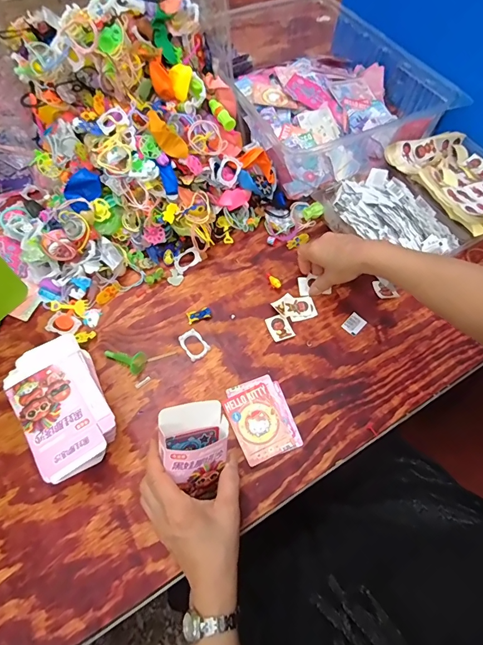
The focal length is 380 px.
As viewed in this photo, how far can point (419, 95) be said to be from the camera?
2.291ft

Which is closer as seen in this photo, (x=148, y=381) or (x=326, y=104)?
(x=148, y=381)

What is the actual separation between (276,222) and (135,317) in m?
0.276

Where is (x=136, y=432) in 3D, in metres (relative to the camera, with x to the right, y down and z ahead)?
(-0.132, 0.138, 0.489)

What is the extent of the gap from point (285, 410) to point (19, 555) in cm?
33.4

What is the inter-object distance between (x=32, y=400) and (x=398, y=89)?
82.6 cm

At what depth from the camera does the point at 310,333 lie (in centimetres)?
54.8

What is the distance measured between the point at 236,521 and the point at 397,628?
0.163 m

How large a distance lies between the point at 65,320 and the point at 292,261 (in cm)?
34.9

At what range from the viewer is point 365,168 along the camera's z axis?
674mm

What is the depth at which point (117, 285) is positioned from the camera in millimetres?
583

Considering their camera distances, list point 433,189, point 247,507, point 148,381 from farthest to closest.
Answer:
point 433,189 → point 148,381 → point 247,507

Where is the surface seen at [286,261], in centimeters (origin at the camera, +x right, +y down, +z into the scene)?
(7.3, -9.8, 61.0)

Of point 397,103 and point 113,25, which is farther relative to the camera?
point 397,103

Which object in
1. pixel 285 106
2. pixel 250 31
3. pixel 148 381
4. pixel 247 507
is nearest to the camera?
pixel 247 507

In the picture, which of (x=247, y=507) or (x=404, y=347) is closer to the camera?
(x=247, y=507)

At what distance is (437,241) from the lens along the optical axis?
0.555 meters

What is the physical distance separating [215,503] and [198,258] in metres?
0.342

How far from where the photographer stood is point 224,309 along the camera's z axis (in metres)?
0.566

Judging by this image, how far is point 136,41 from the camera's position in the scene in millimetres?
554

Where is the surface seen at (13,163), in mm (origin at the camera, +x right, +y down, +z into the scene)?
(-423, -296, 703)

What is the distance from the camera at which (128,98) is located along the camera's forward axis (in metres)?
0.556

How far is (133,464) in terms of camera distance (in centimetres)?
47.2
